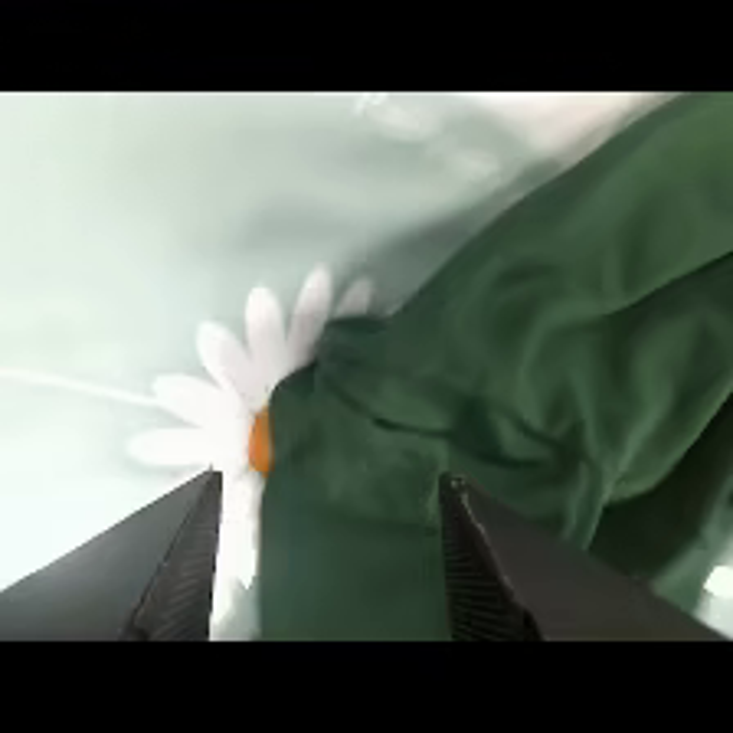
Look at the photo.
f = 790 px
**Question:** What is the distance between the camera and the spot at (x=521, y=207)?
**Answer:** 11.8 inches

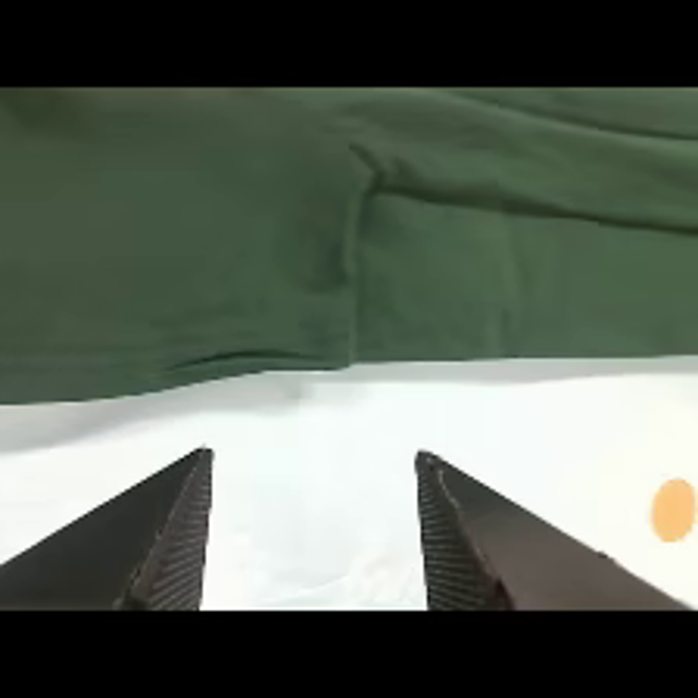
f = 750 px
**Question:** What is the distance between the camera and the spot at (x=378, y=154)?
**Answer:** 14.0 inches

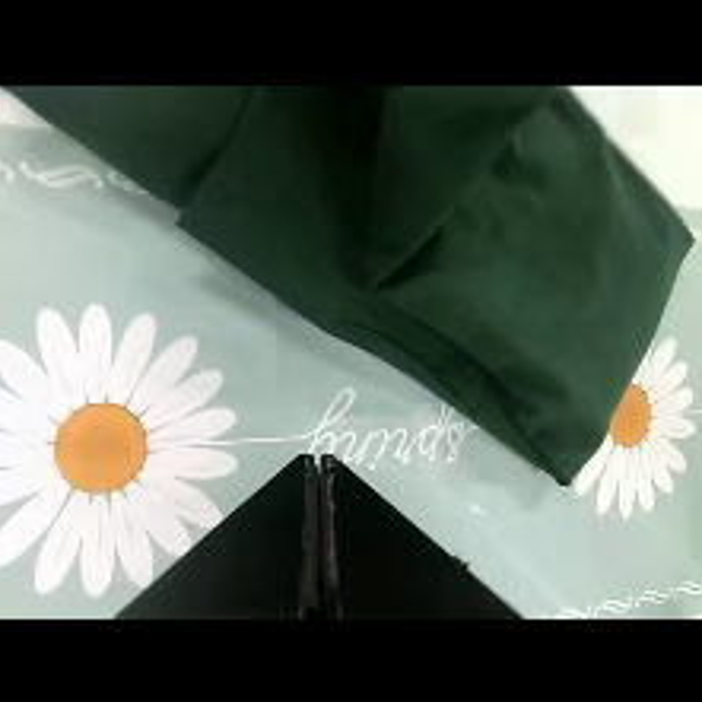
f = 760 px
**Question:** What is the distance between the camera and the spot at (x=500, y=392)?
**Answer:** 15.8 inches

